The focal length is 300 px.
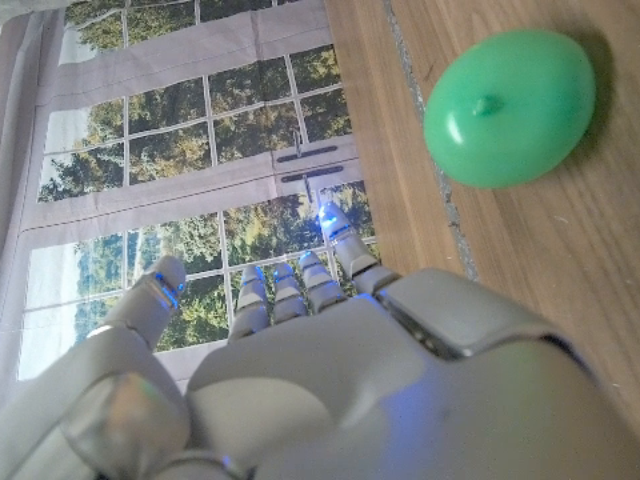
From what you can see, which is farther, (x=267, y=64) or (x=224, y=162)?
(x=267, y=64)

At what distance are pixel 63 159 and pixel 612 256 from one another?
2.820 feet

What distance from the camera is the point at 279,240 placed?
22.15 inches

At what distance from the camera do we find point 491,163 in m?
0.164

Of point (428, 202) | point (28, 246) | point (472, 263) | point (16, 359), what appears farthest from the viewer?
point (28, 246)

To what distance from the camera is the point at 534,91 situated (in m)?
0.151

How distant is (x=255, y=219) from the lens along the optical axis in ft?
1.884

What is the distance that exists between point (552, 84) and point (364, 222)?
0.435 metres

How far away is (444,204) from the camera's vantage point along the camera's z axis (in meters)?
0.318

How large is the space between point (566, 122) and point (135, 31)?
0.939m

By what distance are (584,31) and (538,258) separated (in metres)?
0.114

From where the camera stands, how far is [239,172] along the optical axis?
60.4 centimetres

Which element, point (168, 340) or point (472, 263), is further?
point (168, 340)

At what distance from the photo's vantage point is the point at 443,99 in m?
0.172

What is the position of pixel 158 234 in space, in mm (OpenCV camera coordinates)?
(-324, -11, 554)

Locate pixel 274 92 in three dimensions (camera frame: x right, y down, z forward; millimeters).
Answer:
(-107, -303, 667)

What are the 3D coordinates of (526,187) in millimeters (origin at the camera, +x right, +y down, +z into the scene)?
(131, -31, 217)

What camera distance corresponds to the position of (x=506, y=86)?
0.154 metres

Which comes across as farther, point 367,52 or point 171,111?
point 171,111

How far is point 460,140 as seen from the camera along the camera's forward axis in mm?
166

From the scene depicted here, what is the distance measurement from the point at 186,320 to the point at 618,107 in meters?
0.544

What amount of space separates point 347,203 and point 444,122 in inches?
16.58

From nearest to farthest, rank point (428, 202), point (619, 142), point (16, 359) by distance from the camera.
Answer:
point (619, 142) < point (428, 202) < point (16, 359)
